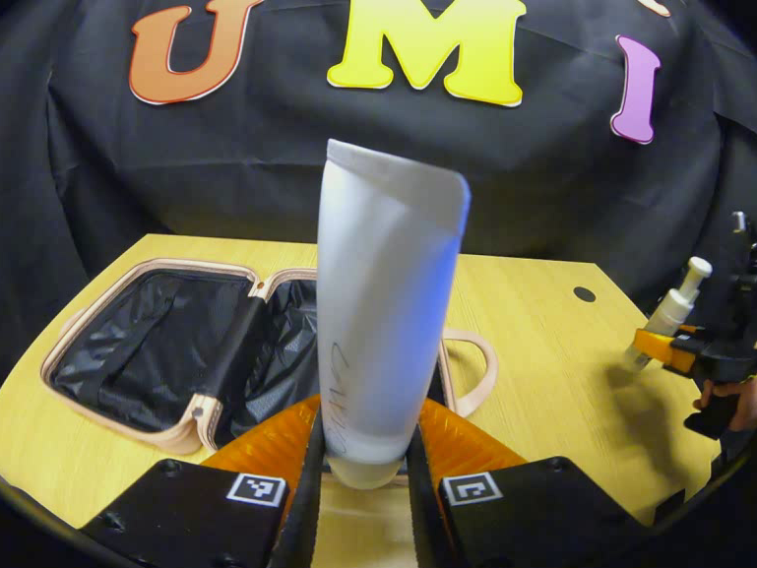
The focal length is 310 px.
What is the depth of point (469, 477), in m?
0.06
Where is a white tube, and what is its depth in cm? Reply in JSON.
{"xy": [393, 199], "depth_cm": 5.9}
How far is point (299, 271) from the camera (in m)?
0.41
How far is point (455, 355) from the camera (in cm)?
39.7
